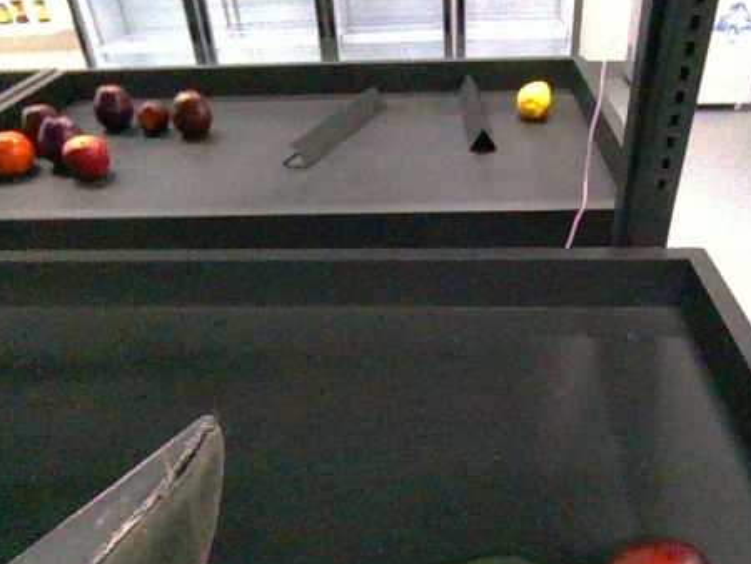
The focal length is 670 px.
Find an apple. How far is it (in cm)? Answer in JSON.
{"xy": [112, 104], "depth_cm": 132.0}
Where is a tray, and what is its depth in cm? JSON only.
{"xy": [428, 412], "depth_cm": 66.5}
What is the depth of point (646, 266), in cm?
78.8
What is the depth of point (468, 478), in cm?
59.2
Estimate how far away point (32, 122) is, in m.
1.24
